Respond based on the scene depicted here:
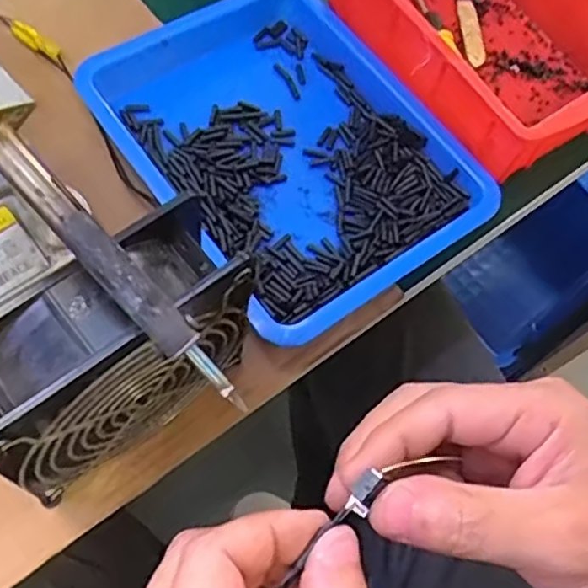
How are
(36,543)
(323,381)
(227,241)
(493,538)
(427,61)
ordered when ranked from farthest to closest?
(323,381)
(427,61)
(227,241)
(36,543)
(493,538)

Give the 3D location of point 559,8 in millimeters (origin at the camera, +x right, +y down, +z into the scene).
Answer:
(190, -205, 487)

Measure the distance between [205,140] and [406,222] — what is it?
0.431 ft

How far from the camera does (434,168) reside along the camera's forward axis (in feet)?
1.382

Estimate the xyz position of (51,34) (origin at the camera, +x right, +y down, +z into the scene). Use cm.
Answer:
(-15.9, -17.0, 43.6)

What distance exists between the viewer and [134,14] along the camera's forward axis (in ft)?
1.494

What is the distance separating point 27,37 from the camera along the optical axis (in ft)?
1.398

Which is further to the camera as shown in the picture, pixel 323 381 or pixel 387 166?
pixel 323 381

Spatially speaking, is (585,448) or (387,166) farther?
(387,166)

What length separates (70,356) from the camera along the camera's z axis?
234mm

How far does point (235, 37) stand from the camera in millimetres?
461

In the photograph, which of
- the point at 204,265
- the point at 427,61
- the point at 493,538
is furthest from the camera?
the point at 427,61

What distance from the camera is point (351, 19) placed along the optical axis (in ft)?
1.472

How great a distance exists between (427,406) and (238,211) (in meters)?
0.184

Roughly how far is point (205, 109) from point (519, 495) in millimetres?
299

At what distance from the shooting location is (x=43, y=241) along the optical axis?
35.9cm

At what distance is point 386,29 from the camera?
427 mm

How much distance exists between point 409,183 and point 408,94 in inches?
2.31

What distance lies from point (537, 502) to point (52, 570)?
0.330m

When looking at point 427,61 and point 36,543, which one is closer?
point 36,543

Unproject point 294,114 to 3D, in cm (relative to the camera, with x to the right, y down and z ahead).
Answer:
(0.0, -11.5, 43.5)

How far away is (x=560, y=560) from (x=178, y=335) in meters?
0.148

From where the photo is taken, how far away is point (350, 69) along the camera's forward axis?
0.444m
